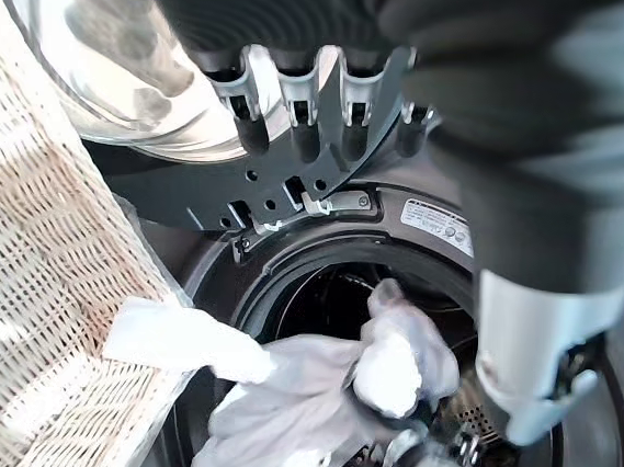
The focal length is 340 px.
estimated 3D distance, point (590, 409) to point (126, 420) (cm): 34.1
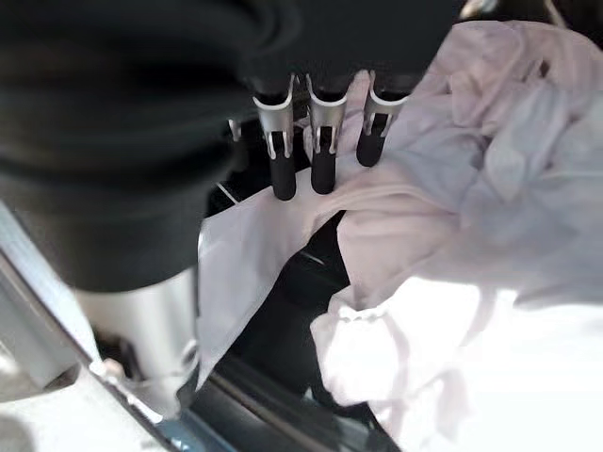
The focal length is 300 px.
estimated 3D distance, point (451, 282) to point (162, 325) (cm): 12.2
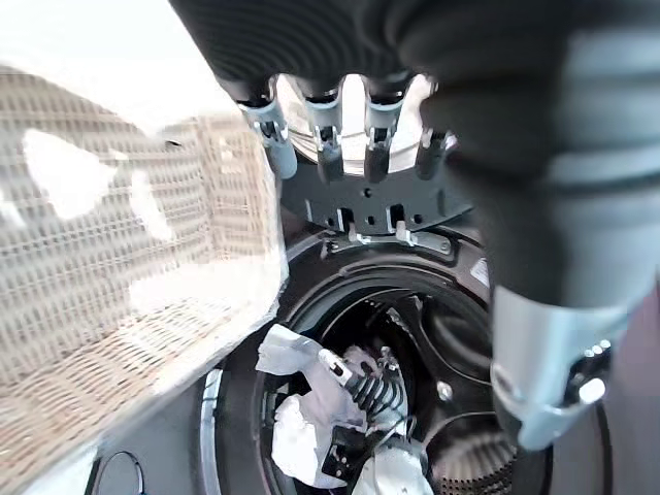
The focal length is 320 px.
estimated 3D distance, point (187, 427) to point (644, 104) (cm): 55.7
